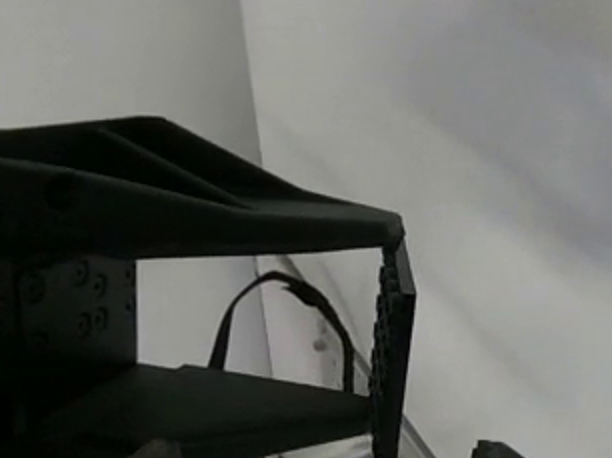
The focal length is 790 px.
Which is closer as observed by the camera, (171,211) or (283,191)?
(171,211)

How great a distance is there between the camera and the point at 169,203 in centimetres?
17.7

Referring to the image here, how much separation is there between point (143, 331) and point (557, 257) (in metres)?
0.674

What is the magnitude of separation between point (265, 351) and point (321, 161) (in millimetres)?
426

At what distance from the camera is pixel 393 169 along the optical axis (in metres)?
0.465

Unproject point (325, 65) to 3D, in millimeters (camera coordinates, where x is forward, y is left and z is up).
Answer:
(542, -13, 107)

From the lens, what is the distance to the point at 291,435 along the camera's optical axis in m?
0.197

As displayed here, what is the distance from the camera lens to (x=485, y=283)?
1.255 ft

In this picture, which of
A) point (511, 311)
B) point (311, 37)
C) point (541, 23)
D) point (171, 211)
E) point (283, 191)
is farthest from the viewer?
point (311, 37)

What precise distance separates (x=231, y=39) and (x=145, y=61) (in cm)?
8.7

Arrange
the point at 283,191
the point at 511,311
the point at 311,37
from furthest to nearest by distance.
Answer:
the point at 311,37 > the point at 511,311 > the point at 283,191

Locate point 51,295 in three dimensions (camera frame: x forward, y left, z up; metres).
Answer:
(0.203, 0.065, -0.017)

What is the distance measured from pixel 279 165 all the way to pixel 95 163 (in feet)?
1.706

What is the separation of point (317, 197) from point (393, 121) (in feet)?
0.828

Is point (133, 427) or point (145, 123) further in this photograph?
point (145, 123)

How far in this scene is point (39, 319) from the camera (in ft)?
0.657

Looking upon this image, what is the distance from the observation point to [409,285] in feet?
0.551

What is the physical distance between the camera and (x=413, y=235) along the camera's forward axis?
1.506ft

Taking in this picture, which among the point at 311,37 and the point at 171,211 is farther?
the point at 311,37

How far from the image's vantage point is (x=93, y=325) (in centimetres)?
22.0

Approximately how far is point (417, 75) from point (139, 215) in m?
0.264

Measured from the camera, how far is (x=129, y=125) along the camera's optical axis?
0.221 meters

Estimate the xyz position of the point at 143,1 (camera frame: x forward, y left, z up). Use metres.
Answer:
(0.773, 0.151, 0.209)
